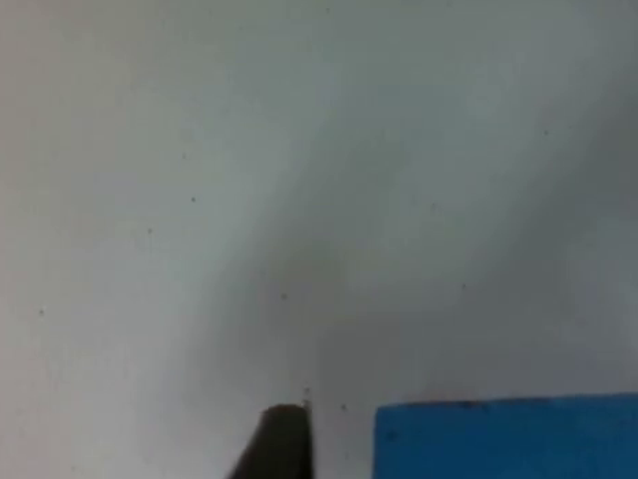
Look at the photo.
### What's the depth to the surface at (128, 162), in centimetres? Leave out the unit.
14.9

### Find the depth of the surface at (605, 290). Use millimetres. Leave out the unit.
143

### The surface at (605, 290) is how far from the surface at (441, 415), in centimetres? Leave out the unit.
3.6

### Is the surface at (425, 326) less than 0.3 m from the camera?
yes

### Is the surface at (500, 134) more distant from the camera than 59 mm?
yes

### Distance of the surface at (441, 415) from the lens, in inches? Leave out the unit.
5.4

